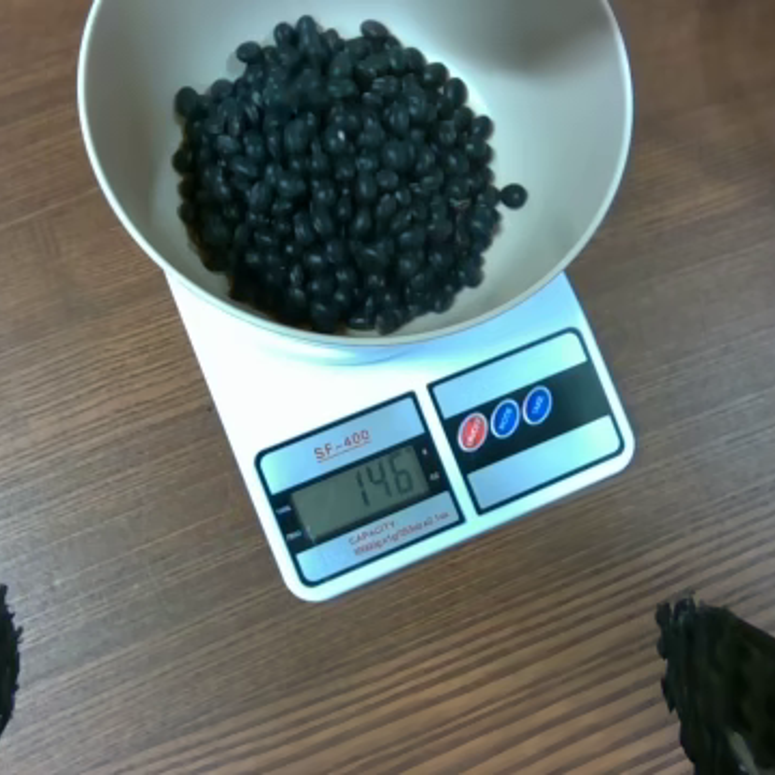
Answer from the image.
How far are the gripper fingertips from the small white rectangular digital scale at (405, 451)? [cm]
approx. 18.0 cm
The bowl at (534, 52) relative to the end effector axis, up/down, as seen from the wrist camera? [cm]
7.1 cm up
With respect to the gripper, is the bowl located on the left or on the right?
right
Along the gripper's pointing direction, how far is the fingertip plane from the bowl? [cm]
approx. 20.9 cm
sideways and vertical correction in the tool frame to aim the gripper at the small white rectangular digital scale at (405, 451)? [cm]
1.9 cm right, 7.0 cm down
